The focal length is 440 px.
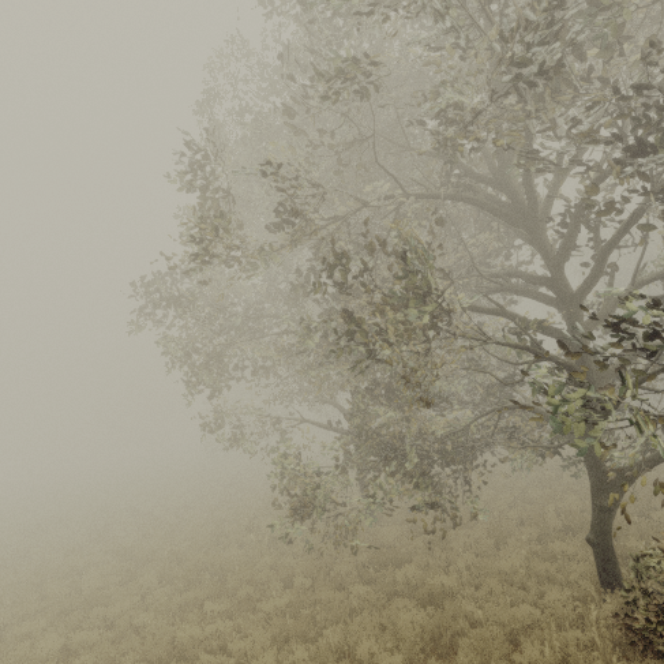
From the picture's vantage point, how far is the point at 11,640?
10361mm

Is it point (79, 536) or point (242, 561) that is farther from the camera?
point (79, 536)

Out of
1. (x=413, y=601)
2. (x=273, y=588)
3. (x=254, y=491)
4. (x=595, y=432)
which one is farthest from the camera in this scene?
(x=254, y=491)

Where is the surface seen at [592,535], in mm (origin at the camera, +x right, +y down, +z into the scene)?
(5010, 3886, 8394)

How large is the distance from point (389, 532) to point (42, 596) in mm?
10524

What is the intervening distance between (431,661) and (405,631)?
1.92 ft

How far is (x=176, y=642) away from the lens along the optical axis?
8.95 meters

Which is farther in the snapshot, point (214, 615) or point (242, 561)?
point (242, 561)

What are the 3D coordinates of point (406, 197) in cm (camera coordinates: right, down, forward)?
(169, -304, 966)

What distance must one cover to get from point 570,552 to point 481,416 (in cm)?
384

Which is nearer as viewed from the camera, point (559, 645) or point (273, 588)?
point (559, 645)

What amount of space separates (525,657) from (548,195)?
26.0 feet

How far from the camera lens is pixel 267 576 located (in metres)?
12.8

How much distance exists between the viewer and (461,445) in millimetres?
12388

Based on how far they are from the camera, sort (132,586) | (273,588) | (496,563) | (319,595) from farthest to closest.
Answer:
(132,586) > (273,588) > (496,563) > (319,595)

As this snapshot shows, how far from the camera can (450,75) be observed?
21.3 feet

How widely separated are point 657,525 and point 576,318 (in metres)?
7.52

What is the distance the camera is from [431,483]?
11261 millimetres

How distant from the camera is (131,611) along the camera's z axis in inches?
416

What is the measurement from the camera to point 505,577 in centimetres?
1012

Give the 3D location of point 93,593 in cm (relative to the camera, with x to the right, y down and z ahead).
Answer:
(-635, 697, 1201)
